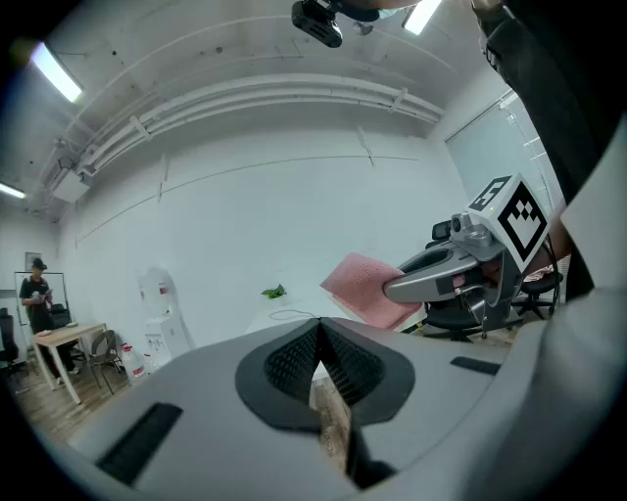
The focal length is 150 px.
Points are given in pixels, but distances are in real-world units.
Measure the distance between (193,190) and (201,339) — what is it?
5.014ft

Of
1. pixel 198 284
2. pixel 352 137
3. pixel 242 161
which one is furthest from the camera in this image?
pixel 352 137

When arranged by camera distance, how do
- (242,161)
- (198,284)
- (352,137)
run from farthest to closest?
(352,137)
(242,161)
(198,284)

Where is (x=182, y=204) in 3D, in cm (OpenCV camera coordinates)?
(-138.5, -47.0, 120.5)

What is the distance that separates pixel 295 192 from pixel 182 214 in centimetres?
119.8

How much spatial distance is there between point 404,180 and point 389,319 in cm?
205.3

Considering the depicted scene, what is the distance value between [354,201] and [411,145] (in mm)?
1558

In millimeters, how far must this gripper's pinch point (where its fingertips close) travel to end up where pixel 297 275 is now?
1246

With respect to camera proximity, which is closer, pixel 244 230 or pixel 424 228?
pixel 244 230

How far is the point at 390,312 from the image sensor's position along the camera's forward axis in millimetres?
160

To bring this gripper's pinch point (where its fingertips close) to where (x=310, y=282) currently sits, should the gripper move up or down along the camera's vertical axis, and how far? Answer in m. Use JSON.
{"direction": "down", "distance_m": 0.256}

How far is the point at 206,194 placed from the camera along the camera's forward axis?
4.120 ft

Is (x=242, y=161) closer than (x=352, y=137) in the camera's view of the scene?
Yes

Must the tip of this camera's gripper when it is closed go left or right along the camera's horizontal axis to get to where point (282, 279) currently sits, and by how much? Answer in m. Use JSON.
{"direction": "left", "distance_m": 0.304}

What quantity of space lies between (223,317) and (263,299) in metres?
0.430

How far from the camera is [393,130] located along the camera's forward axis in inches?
68.14

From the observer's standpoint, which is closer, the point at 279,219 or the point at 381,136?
the point at 279,219

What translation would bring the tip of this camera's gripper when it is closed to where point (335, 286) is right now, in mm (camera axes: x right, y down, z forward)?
(18, -6, 74)

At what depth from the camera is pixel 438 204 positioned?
67.30 inches

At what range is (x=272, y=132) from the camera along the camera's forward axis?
4.683 ft

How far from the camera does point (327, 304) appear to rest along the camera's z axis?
1.057m

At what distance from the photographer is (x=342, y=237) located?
4.689 feet

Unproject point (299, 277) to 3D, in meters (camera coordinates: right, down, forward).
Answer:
(-0.147, 0.262, 1.331)

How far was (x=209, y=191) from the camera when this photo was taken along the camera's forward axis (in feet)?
4.142

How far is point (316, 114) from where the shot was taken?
1.547 meters

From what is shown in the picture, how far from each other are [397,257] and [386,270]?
1.572 meters

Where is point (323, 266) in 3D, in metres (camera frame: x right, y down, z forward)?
(0.079, 0.168, 1.375)
